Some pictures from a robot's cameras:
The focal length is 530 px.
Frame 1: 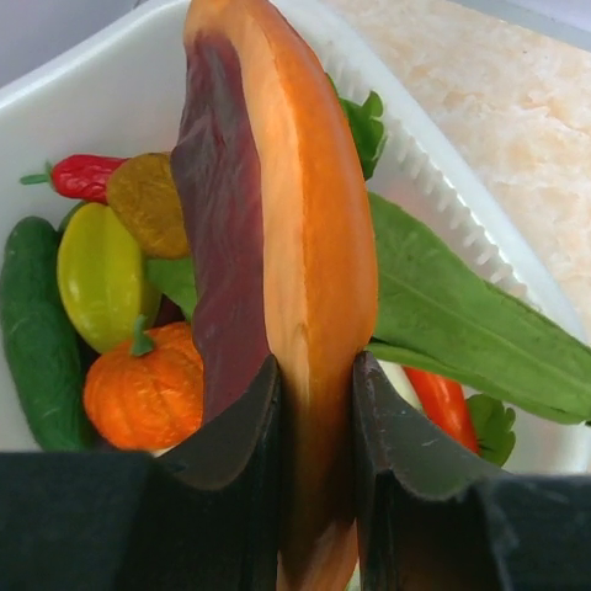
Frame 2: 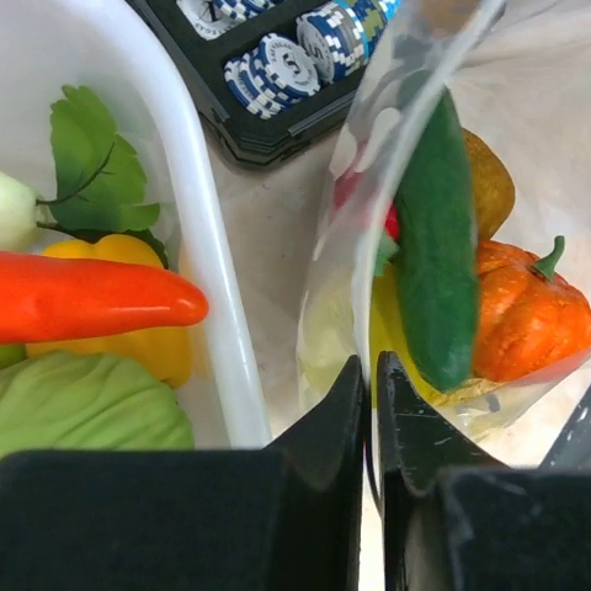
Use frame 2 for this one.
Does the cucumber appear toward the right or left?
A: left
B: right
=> B: right
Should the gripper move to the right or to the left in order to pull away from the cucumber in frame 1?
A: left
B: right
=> B: right
